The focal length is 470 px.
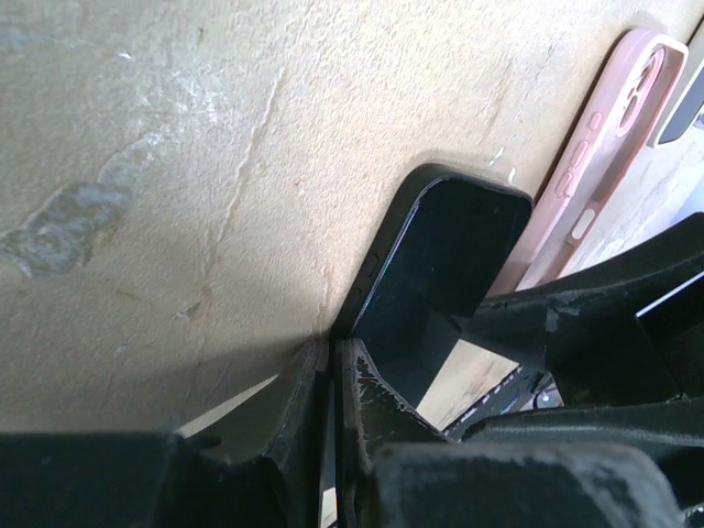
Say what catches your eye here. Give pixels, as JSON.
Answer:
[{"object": "pink phone case", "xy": [607, 136]}]

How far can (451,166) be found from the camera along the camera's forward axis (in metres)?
0.15

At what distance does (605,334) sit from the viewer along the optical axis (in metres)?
0.21

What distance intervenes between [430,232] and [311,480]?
2.95 inches

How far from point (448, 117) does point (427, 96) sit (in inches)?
0.56

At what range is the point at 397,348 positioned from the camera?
17.1 centimetres

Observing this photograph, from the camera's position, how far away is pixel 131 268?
0.09 metres

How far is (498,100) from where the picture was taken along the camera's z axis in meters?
0.14

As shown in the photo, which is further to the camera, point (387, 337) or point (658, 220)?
point (658, 220)

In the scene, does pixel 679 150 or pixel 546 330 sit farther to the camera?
pixel 679 150

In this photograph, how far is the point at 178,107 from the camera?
7.6cm

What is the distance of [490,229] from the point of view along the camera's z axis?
0.16m

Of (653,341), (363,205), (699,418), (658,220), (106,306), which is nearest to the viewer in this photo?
(106,306)

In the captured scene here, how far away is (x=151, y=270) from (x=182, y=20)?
0.04 metres

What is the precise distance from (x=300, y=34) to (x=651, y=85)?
221mm

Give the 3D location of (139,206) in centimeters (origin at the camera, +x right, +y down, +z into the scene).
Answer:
(-3.6, -1.0, 8.1)

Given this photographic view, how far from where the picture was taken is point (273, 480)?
0.198 ft

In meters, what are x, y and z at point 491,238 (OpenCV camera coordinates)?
(0.049, -0.009, 0.164)
